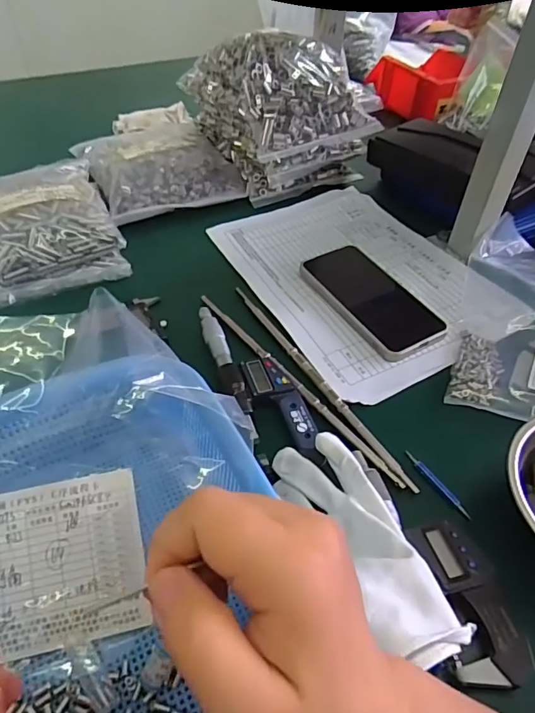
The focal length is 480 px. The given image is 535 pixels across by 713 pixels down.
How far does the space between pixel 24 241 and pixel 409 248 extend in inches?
15.93

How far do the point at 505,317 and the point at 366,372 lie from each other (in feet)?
0.510

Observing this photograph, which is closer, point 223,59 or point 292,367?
point 292,367

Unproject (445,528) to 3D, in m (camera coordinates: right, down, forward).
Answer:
(0.112, 0.109, 0.306)

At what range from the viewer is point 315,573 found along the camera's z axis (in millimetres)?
148

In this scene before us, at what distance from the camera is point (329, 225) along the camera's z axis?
58.2 cm

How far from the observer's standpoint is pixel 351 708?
0.488 feet

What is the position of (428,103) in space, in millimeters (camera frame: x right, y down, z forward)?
(247, -387, 743)

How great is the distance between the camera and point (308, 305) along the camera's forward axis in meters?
0.478

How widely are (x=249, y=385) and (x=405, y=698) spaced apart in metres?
0.248

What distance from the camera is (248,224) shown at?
58.2cm

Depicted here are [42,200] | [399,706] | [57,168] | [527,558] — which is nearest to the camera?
[399,706]

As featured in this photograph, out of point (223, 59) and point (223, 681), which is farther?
point (223, 59)

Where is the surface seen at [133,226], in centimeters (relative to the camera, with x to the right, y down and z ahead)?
(-15.7, -15.1, 56.6)

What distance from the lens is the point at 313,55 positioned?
1.870ft

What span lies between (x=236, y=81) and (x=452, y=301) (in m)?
0.350

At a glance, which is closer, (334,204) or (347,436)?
(347,436)

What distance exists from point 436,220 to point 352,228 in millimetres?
167

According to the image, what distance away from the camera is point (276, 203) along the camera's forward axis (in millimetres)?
608

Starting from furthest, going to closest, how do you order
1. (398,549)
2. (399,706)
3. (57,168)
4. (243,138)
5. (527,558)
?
1. (243,138)
2. (57,168)
3. (527,558)
4. (398,549)
5. (399,706)

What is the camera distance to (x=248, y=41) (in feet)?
1.825

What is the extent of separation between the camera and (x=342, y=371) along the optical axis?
42.3 cm

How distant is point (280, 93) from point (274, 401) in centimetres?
36.1
